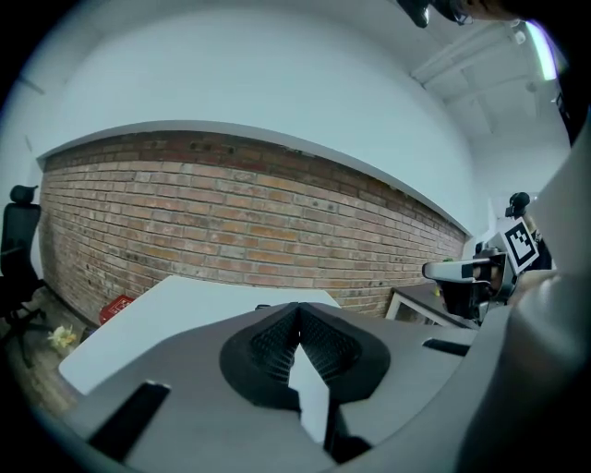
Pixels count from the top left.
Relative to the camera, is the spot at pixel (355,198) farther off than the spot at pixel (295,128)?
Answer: Yes.
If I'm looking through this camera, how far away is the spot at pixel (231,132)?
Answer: 46.4 cm.
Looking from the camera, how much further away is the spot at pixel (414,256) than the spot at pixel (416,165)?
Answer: 25.7 cm.
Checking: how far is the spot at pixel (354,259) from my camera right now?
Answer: 74.2 cm.
